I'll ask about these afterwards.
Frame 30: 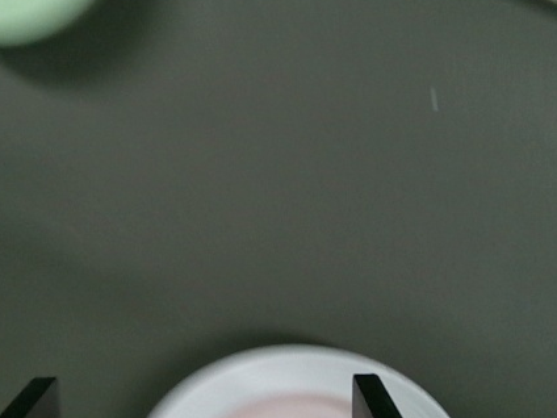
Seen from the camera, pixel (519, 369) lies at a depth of 335 millimetres.
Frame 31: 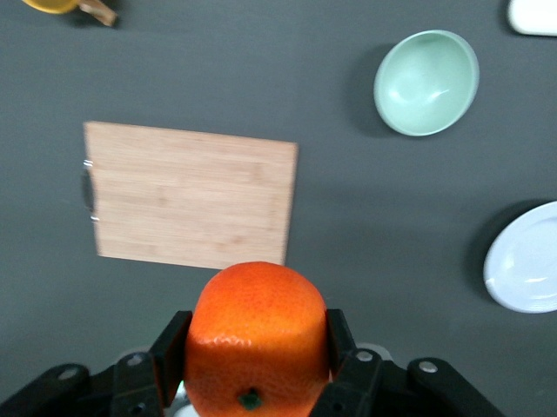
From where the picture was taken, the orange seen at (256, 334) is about 126 millimetres away.
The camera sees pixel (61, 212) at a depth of 592 millimetres.
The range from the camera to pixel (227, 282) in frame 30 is 323 millimetres.
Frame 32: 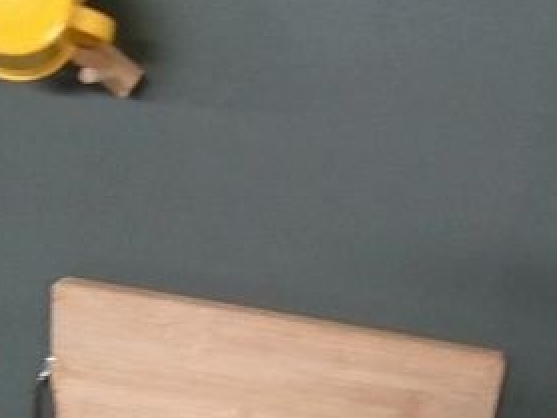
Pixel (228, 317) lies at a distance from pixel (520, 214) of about 218 millimetres.
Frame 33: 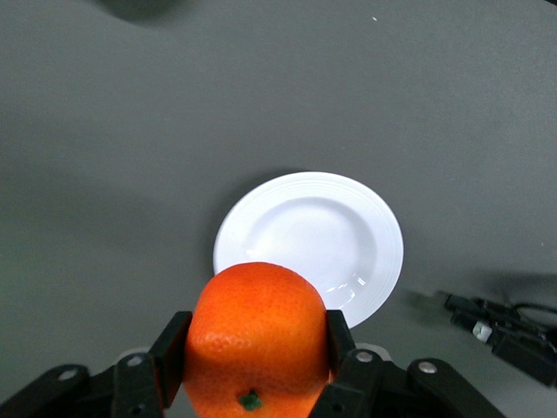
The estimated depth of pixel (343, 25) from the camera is 339 millimetres.
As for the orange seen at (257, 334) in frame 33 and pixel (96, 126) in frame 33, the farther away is pixel (96, 126) in frame 33.
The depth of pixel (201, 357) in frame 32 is 570 millimetres.
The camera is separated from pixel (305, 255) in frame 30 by 321 millimetres.
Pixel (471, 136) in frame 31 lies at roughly 530 millimetres from the camera.
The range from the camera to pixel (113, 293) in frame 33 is 440 millimetres.
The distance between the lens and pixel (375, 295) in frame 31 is 640 millimetres.
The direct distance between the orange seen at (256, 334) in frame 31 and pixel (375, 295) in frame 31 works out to 559 millimetres.
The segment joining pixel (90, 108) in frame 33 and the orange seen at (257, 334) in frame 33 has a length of 341 millimetres.
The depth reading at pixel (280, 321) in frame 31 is 130 millimetres.
